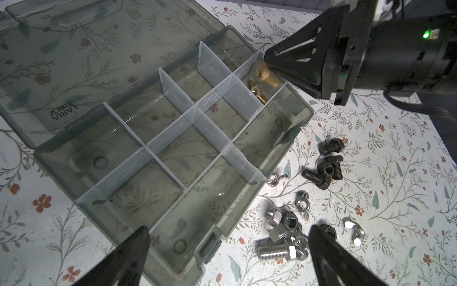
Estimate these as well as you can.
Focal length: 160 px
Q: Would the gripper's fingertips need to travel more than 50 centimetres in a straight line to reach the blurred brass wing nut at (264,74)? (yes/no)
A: no
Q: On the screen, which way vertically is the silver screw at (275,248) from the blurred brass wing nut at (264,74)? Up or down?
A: down
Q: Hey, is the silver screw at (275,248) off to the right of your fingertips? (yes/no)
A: yes
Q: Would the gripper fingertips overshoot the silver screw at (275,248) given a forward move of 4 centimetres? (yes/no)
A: no
